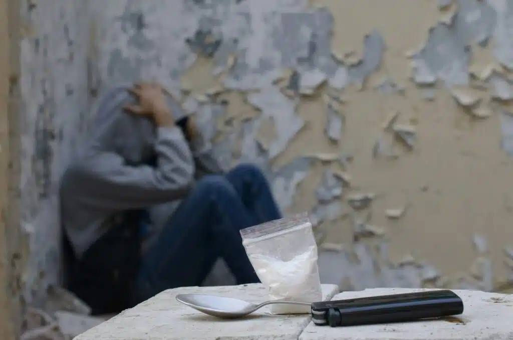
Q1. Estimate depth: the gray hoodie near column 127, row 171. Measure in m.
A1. 3.765 meters

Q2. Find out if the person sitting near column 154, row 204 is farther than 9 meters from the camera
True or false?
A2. false

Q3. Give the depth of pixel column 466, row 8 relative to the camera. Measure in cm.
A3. 406.4 centimeters

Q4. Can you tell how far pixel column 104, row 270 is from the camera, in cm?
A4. 379.6 centimeters

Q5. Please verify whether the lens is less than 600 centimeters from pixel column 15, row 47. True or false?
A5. true

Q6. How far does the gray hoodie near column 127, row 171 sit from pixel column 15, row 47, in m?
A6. 0.656 meters

